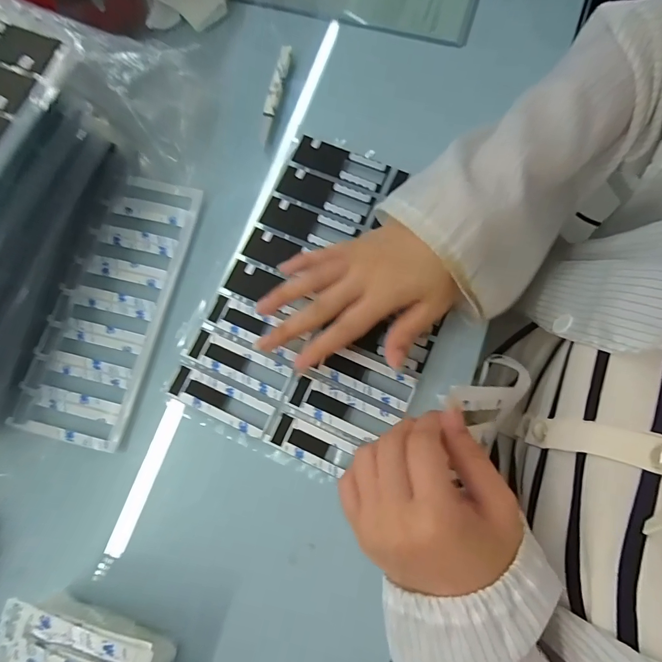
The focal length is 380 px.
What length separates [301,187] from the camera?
1.120ft

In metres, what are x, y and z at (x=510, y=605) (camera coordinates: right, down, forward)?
(0.089, 0.136, 0.181)

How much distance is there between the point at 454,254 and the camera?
25.3 cm

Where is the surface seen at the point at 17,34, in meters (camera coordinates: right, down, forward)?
(-0.214, -0.201, 0.272)

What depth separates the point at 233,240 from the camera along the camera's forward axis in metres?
0.337

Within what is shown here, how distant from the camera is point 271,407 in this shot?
0.974 feet

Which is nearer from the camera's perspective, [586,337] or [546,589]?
[546,589]

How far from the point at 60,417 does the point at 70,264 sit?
0.432ft

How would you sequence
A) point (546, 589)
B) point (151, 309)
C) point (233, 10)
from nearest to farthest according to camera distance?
1. point (546, 589)
2. point (151, 309)
3. point (233, 10)

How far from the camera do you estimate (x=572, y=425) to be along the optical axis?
250 mm

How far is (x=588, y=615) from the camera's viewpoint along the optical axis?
0.658ft

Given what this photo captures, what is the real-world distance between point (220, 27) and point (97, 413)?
381mm

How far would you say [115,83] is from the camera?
0.289 meters

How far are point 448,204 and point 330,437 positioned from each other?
0.613ft

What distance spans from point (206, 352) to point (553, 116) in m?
0.305

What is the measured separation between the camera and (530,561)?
19.4 cm

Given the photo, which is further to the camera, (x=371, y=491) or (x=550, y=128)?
(x=550, y=128)

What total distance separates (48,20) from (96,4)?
0.314 ft

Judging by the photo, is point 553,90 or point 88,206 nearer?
point 553,90

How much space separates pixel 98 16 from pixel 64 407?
38.0 centimetres

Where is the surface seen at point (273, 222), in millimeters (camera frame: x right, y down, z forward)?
(-50, -93, 335)

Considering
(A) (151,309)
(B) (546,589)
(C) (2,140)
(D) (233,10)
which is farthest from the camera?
(D) (233,10)

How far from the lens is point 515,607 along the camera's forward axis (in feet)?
0.594
